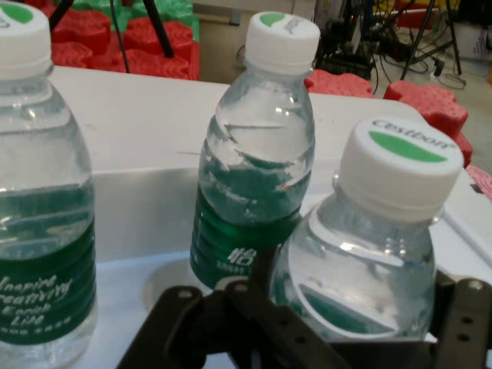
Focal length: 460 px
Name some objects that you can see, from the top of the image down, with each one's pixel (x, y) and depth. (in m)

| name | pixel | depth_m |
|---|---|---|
| black tripod | [152, 11] | 0.697 |
| red plastic block | [90, 28] | 0.788 |
| red plastic block | [140, 34] | 0.796 |
| red plastic block | [76, 54] | 0.705 |
| red plastic block | [194, 58] | 0.814 |
| black tripod | [411, 60] | 2.170 |
| red plastic block | [140, 62] | 0.714 |
| red plastic block | [322, 81] | 0.749 |
| red plastic block | [437, 105] | 0.743 |
| red plastic block | [466, 148] | 0.747 |

